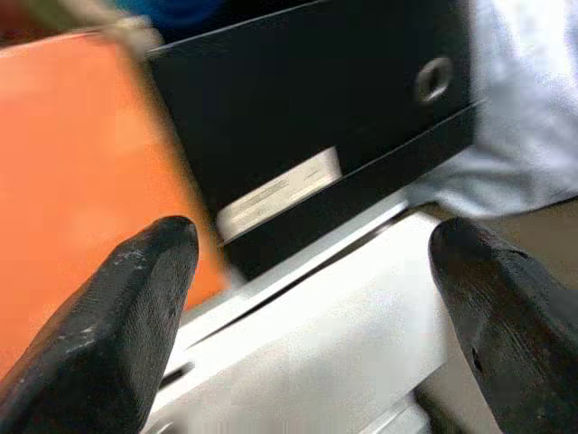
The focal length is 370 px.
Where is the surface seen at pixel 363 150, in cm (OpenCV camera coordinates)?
(4.6, -4.3, 23.7)

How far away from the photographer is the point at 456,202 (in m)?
0.295

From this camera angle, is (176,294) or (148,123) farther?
(148,123)

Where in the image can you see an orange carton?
(80, 173)

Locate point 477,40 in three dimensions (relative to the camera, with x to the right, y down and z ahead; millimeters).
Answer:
(127, -121, 250)

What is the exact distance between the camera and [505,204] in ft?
0.910

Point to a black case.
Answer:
(308, 117)

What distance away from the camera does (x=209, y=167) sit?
0.621ft

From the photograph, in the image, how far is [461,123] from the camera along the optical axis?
0.878 ft

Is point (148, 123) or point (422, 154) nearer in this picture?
point (148, 123)

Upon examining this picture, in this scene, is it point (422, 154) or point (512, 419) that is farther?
point (422, 154)

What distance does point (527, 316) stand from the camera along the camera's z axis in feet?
0.200

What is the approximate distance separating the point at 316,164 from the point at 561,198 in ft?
0.642

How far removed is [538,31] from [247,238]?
23.7 centimetres

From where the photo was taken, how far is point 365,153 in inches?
9.43

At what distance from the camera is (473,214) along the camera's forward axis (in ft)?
0.943

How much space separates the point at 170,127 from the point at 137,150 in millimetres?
18

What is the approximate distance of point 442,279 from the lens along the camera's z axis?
94 mm
